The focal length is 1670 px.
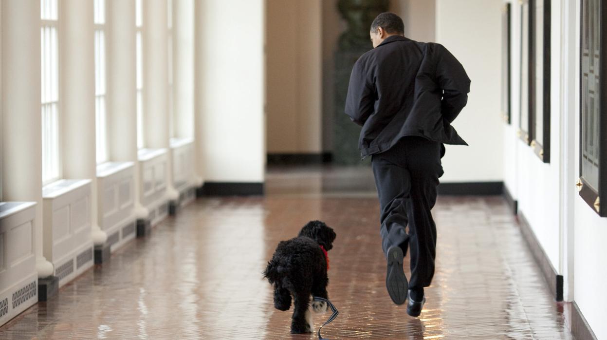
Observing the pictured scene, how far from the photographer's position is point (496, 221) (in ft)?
58.7

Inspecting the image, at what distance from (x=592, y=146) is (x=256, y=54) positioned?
46.2ft

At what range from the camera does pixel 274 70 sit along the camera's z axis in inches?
1218

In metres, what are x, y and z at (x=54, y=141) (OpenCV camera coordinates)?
(-1.97, -0.22, 13.15)

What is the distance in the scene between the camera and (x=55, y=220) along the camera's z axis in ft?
39.3

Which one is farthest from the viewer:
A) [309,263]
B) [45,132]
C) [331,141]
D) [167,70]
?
[331,141]

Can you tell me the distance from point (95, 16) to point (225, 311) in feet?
16.2

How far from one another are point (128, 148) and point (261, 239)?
1.55m

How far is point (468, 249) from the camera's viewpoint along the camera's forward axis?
586 inches

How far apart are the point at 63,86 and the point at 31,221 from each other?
249 cm

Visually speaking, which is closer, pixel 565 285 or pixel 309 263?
pixel 309 263

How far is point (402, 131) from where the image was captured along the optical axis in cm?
906

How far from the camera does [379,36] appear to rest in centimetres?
956

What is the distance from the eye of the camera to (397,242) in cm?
868

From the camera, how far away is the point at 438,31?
21.5m

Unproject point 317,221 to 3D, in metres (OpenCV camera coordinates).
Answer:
(0.08, 0.29, 9.41)

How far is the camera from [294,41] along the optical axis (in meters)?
30.7

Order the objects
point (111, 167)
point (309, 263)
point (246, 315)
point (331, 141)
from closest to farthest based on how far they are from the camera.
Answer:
point (309, 263)
point (246, 315)
point (111, 167)
point (331, 141)

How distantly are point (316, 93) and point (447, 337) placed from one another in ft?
71.1

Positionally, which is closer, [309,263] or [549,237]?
[309,263]

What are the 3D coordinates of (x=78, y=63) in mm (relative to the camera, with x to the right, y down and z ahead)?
(-1795, -847, 13266)

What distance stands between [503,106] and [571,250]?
10.6 m

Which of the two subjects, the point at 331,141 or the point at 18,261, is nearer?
the point at 18,261
